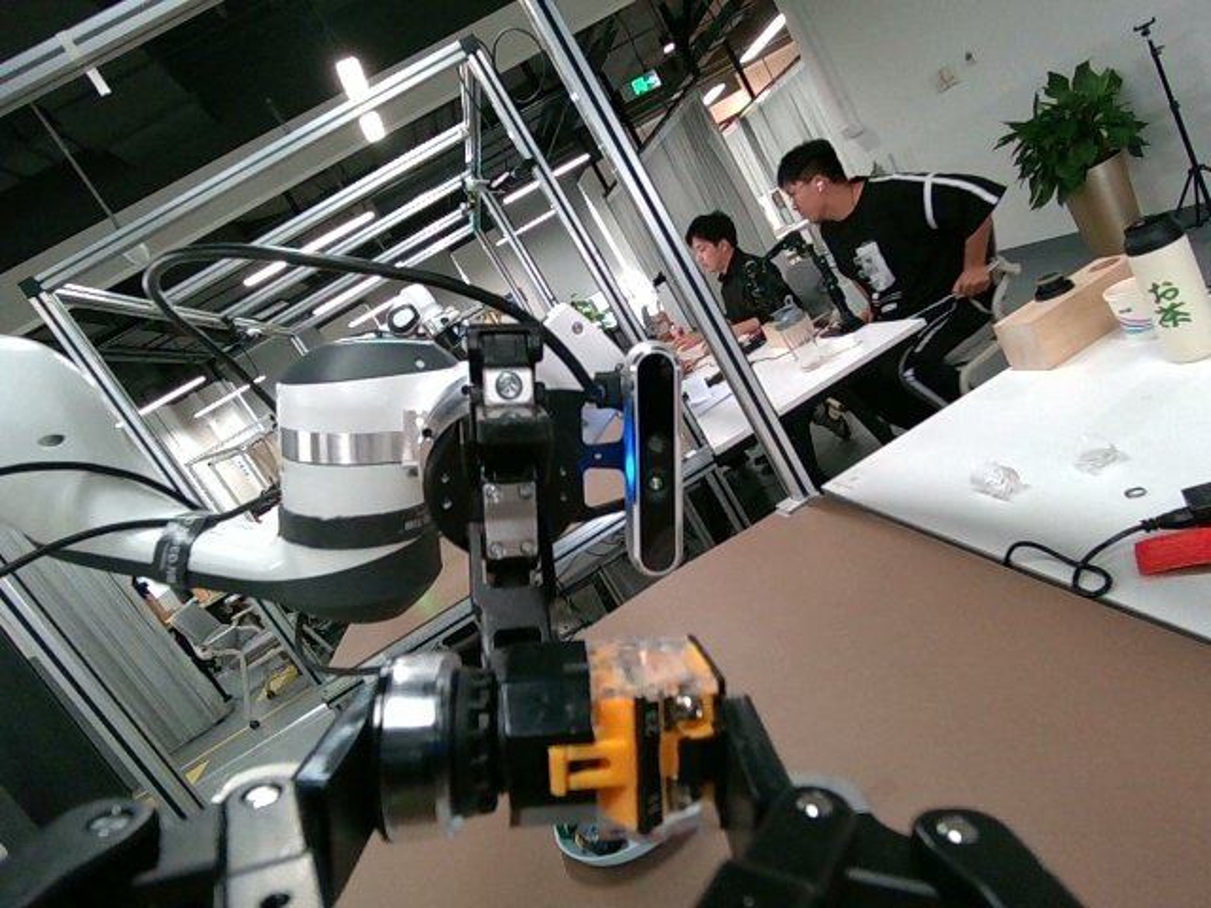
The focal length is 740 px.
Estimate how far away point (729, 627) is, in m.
1.052
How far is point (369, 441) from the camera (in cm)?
36.9
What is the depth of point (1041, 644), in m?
0.702
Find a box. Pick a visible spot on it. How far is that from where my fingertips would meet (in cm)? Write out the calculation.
Where the fingertips would meet: pixel (561, 723), depth ≈ 16.4 cm
Box: pixel (1041, 335), depth ≈ 124.0 cm
Ahead = object depth - fingertip depth = 124.0 - 16.4 = 107.6 cm
Right of the fingertips ≈ 74.7 cm
Down from the fingertips ≈ -26.7 cm
Straight-line distance = √(ahead² + right² + down²) = √(107.6² + 74.7² + (-26.7)²) = 133.7 cm
